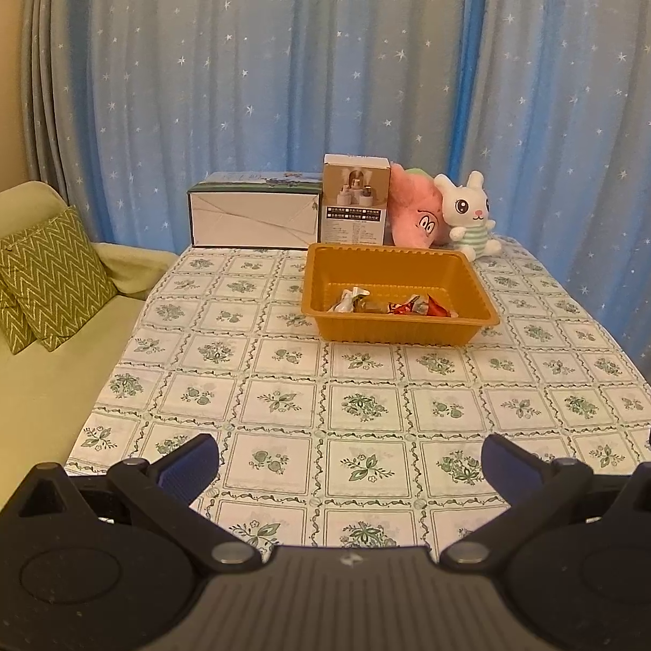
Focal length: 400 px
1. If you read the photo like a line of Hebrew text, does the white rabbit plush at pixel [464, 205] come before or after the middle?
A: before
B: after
A
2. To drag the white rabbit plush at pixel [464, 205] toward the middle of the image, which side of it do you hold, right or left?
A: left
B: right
A
